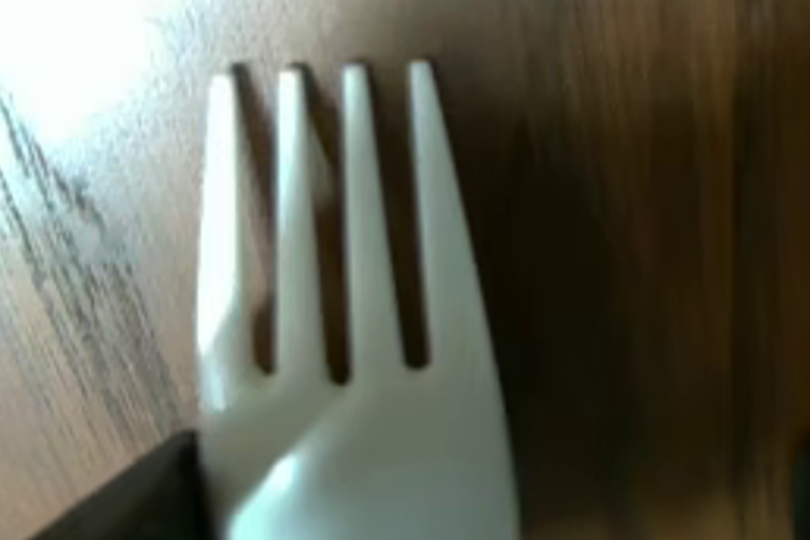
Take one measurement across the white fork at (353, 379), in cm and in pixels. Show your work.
Real span ≈ 2.4 cm
Endpoints: (202, 394), (493, 367)
Span in the image = √((493 − 202)² + (394 − 367)²) = 292 px
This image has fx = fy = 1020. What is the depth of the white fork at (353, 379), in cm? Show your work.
Depth = focal length × real span ÷ span in the image = 1020 × 2.4 ÷ 292 = 8.4 cm
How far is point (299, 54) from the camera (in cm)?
8.1
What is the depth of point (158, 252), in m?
0.087
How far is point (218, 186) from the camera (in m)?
0.083
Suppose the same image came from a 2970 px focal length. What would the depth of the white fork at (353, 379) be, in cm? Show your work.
Depth = focal length × real span ÷ span in the image = 2970 × 2.4 ÷ 292 = 24.4 cm
